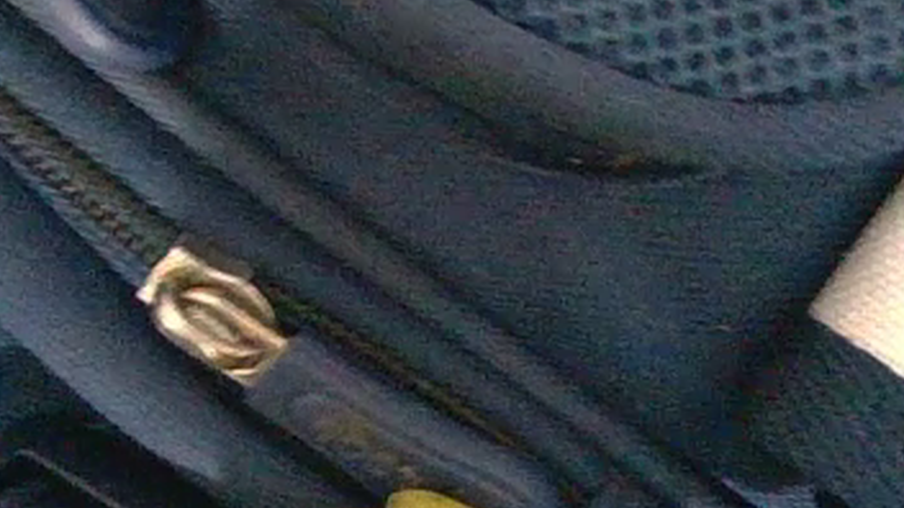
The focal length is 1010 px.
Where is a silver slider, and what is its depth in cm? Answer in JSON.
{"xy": [211, 314], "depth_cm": 8.6}
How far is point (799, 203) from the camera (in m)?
0.09
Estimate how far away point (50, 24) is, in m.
0.08
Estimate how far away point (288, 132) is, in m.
0.09
